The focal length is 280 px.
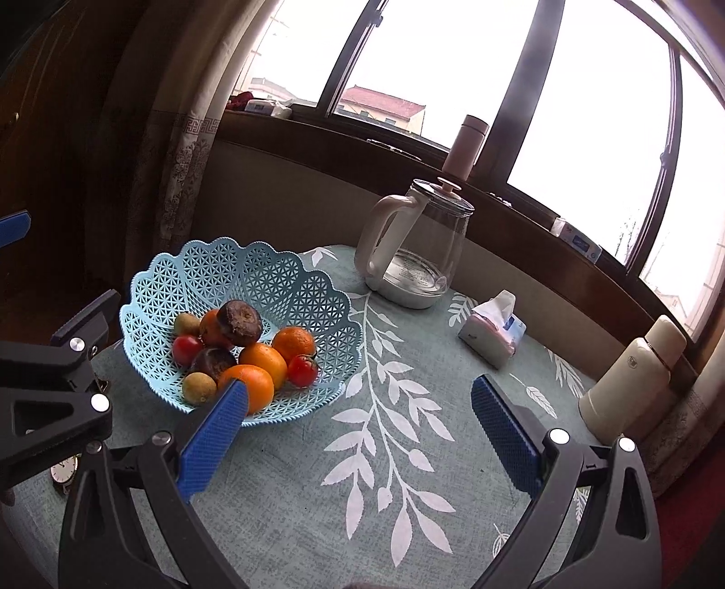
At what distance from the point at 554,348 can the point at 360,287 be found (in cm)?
54.1

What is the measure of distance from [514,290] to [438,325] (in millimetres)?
290

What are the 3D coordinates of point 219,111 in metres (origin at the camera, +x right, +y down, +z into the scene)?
(-0.433, -0.580, 0.637)

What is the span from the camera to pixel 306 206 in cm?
71.3

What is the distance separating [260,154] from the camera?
0.71 meters

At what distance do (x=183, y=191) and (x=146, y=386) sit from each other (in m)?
0.78

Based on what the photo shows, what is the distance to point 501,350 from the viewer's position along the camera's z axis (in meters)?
0.38

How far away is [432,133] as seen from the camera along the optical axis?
0.69m

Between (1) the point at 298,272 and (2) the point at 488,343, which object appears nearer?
(1) the point at 298,272

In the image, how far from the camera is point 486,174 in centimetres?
65.1

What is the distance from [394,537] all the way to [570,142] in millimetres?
930

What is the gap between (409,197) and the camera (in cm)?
38.2

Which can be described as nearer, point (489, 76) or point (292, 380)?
point (292, 380)

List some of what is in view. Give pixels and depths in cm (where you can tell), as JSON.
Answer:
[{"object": "light blue lattice basket", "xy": [299, 281], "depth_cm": 30.8}, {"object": "cream thermos", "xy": [635, 376]}, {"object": "glass kettle", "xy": [415, 254]}, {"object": "tissue pack", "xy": [494, 331], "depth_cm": 39.0}]

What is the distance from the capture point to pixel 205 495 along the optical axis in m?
0.13

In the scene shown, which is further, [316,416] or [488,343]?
[488,343]

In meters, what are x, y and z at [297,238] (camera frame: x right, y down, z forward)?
(-0.176, -0.170, 0.755)

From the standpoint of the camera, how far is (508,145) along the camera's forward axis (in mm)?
596
